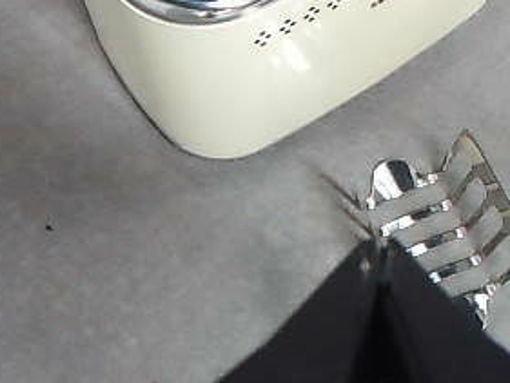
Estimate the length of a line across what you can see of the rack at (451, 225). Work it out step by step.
Physical size: about 10.0 cm
Edge pixels: (399, 158), (495, 293)
Apparent size = sqrt((495 - 399)^2 + (293 - 158)^2) = 166 px
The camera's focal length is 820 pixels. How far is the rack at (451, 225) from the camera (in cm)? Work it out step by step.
Depth = focal length * physical size / apparent size = 820 * 10.0 / 166 = 49.4 cm
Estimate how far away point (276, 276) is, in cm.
47.9
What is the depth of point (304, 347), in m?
0.094
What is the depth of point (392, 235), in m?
0.494
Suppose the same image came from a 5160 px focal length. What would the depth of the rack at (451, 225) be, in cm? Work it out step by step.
Depth = focal length * physical size / apparent size = 5160 * 10.0 / 166 = 310.8 cm
